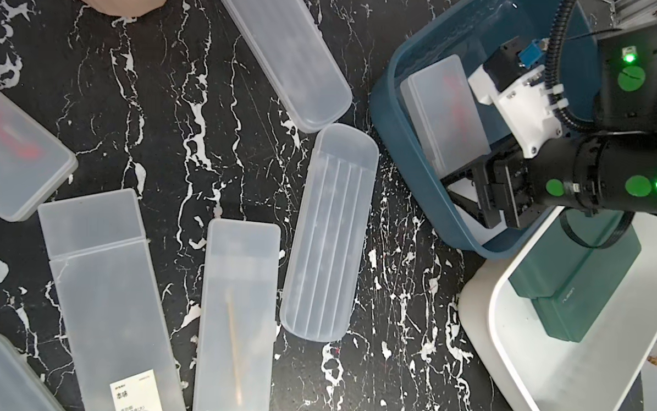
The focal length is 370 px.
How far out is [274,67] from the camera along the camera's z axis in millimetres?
391

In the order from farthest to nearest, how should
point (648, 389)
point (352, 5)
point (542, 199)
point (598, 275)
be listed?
point (648, 389) > point (598, 275) > point (352, 5) > point (542, 199)

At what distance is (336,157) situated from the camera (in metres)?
0.406

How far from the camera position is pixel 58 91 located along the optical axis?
1.052 ft

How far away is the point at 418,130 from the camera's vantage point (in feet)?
1.354

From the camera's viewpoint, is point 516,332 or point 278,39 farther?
point 516,332

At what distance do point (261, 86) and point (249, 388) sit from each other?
0.928 ft

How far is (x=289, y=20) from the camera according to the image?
402 mm

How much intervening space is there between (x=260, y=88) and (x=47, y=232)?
0.228 metres

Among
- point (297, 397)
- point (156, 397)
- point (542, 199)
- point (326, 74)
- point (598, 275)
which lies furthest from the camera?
point (598, 275)

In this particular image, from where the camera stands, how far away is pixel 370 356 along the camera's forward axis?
41.0 cm

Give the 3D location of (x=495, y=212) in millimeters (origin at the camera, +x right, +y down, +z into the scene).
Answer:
(160, 7, 357)

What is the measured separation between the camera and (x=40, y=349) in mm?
294

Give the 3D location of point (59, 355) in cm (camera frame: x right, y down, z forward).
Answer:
(-22.3, 11.7, 29.9)

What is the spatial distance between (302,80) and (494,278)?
29.4cm

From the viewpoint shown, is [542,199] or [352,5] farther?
[352,5]

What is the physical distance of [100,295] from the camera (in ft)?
0.964

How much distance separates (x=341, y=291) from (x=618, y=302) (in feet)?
1.551

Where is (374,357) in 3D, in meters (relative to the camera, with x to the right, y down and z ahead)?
(0.052, 0.162, 0.412)

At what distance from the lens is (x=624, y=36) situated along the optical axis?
23.7cm

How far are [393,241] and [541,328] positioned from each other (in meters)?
0.266

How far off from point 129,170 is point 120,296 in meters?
0.106

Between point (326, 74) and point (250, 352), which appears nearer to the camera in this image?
point (250, 352)
